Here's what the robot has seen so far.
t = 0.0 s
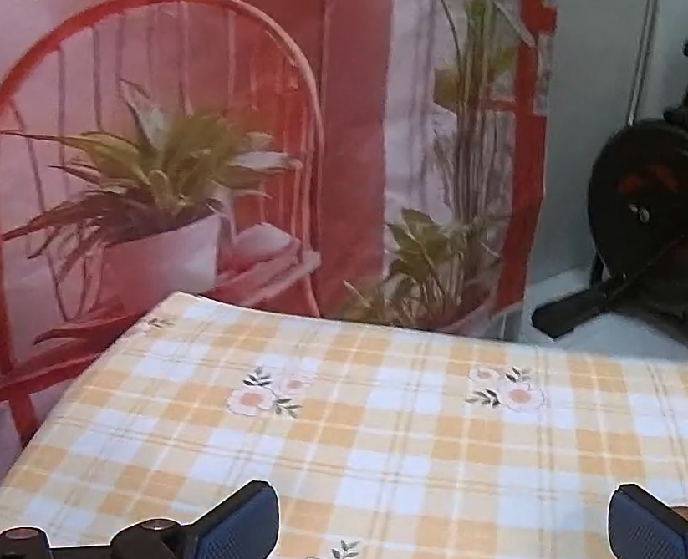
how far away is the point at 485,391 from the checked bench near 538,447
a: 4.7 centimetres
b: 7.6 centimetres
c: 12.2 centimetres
b
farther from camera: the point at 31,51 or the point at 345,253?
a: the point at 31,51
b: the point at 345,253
b
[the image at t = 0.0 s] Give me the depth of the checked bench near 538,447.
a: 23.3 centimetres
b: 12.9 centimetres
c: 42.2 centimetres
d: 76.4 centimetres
c
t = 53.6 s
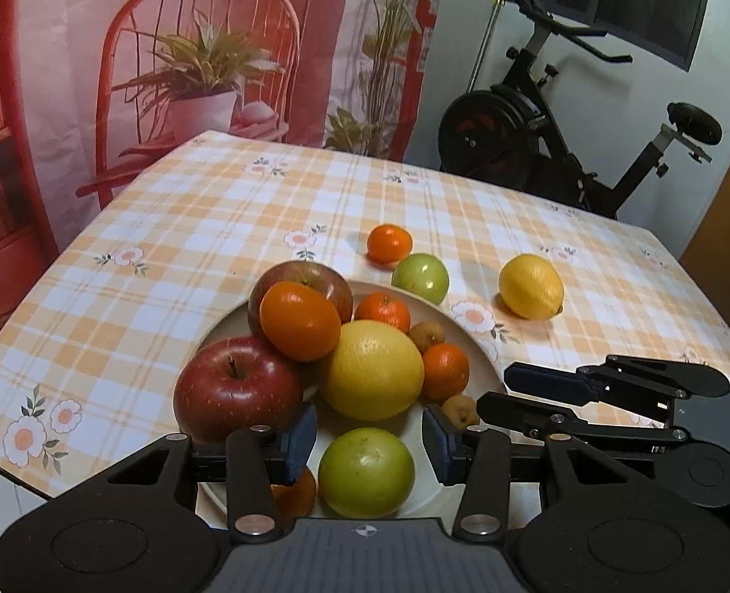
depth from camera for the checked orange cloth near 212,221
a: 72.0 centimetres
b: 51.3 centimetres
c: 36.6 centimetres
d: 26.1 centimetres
c
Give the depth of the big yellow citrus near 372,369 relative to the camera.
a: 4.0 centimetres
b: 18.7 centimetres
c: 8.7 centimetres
b
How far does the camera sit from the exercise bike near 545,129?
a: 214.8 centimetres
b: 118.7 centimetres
b
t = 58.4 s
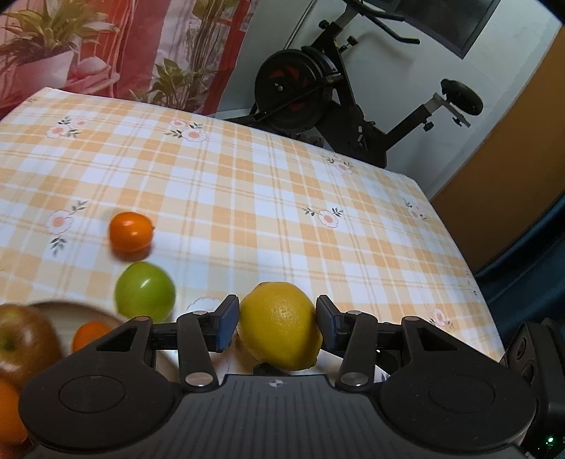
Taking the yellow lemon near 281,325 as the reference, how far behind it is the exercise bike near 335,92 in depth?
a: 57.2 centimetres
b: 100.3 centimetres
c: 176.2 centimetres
b
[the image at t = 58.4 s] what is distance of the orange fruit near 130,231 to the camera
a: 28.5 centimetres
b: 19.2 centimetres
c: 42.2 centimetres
b
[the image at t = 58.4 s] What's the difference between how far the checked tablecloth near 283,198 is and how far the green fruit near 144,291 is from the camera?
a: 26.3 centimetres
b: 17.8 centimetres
b
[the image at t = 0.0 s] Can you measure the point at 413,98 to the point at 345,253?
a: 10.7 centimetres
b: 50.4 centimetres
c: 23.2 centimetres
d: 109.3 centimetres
c
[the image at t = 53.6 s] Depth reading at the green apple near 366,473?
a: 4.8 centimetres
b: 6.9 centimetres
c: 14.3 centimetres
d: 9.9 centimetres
c
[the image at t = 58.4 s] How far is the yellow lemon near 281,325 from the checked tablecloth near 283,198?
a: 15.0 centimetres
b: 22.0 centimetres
b
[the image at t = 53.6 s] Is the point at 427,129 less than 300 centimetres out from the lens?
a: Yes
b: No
a
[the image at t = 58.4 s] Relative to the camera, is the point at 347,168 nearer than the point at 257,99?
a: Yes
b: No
a
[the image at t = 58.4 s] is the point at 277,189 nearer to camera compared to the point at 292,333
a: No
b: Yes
a
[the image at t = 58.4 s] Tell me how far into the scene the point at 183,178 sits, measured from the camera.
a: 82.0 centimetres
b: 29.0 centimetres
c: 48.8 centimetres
b
